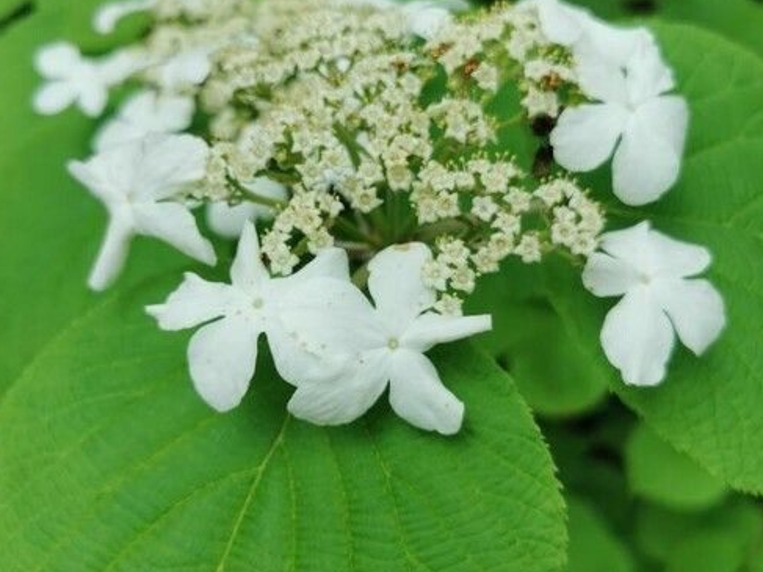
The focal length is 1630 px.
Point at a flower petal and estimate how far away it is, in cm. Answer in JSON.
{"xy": [650, 151], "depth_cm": 24.3}
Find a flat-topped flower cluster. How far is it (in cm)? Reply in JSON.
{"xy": [378, 177], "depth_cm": 23.3}
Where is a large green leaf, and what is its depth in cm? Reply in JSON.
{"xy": [245, 561], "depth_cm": 22.8}
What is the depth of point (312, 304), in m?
0.222
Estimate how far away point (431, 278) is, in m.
0.226
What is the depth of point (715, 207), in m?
0.257
